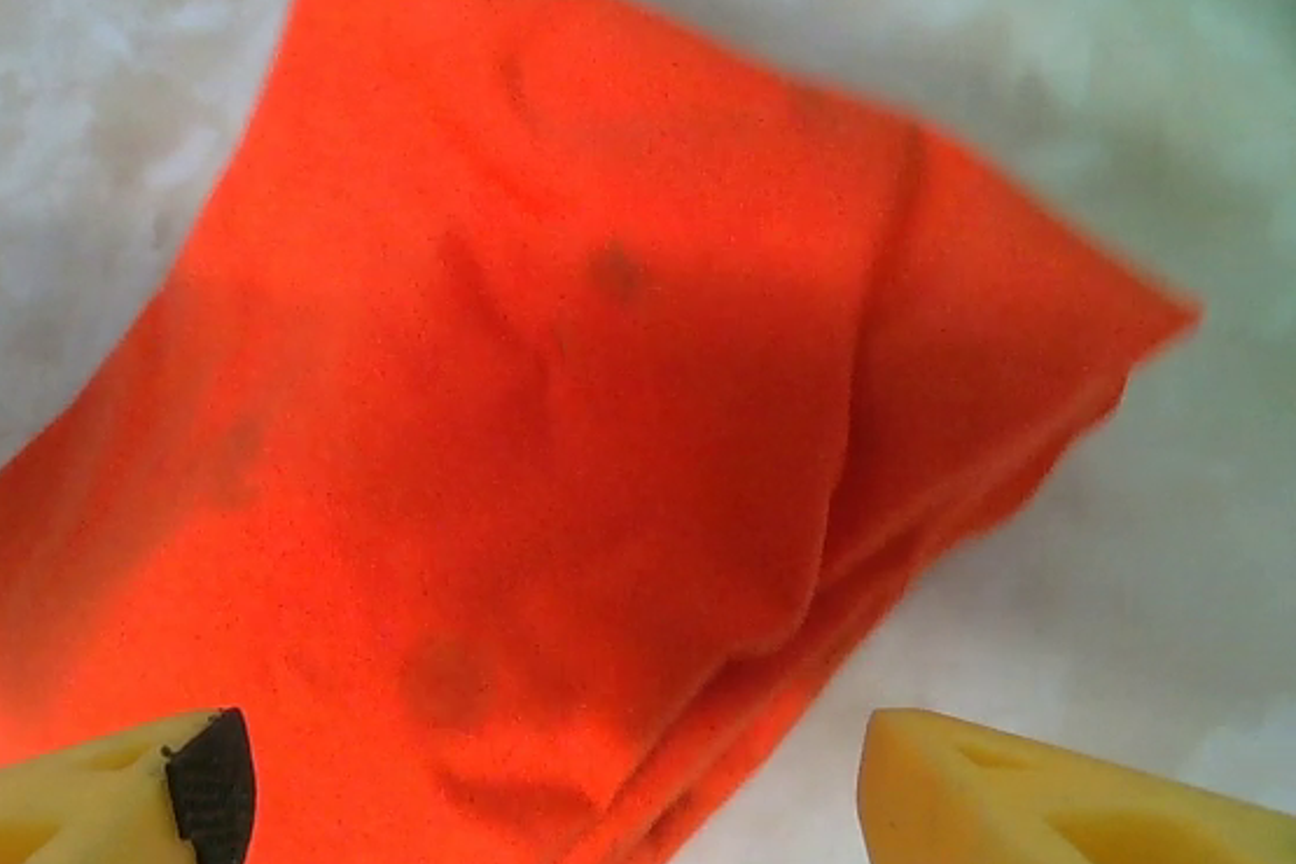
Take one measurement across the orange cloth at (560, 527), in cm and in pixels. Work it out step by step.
Physical size ≈ 16.5 cm
Edge pixels: (180, 259), (807, 702)
Apparent size = √((807 − 180)² + (702 − 259)²) = 768 px
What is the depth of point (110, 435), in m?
0.206
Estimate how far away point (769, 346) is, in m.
0.139
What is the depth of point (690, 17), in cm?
24.5
